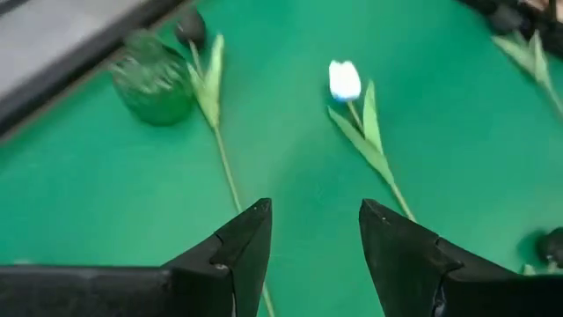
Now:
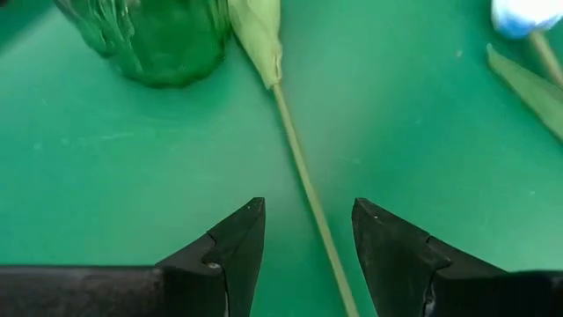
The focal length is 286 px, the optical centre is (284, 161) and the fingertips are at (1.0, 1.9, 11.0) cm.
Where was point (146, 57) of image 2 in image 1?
[152, 112]
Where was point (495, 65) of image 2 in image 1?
[333, 117]
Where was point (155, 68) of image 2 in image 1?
[155, 116]
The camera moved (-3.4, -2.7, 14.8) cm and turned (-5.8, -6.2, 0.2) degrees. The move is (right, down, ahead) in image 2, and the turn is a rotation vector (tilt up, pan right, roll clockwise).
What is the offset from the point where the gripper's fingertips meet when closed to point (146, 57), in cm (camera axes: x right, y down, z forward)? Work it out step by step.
In image 1: (152, 112)
Lens distortion: small
With the camera's turn undone = (152, 112) rotated by (5.8, 6.2, -0.2) degrees = (185, 85)
Disparity in x = 185 - 146 = 39 px
Pixels from centre = 185 - 284 = -99 px
Depth = (focal length * move right - pixels from centre * move ahead) / disparity = (286 * (-3.4) - (-99) * 14.8) / 39 = (-972.4 - (-1465.2)) / 39 = 492.8 / 39 = 12.6 cm
Right of the camera = (x - centre x) * depth / focal length = (146 - 284) * 12.6 / 286 = -6.1 cm
Down from the camera = (y - centre y) * depth / focal length = (57 - 161) * 12.6 / 286 = -4.6 cm
From the fingertips = (right, down, depth) - fingertips = (-6.1, -4.6, 12.6) - (1.0, 1.9, 11.0) = (-7.1, -6.5, 1.6) cm
Would closing now pinch that exact spot? no
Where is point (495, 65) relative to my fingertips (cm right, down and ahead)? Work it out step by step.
In image 1: (333, 117)
Lens distortion: small
With the camera's turn undone = (333, 117) rotated by (5.8, 6.2, -0.2) degrees = (367, 85)
Disparity in x = 367 - 495 = -128 px
Pixels from centre = 367 - 284 = 83 px
Depth = (focal length * move right - pixels from centre * move ahead) / disparity = (286 * (-3.4) - 83 * 14.8) / (-128) = (-972.4 - 1228.4) / (-128) = -2200.8 / (-128) = 17.2 cm
Right of the camera: about 12.9 cm
Down from the camera: about -5.8 cm
From the fingertips = (right, down, depth) - fingertips = (12.9, -5.8, 17.2) - (1.0, 1.9, 11.0) = (11.9, -7.7, 6.2) cm
Would closing now pinch that exact spot? no
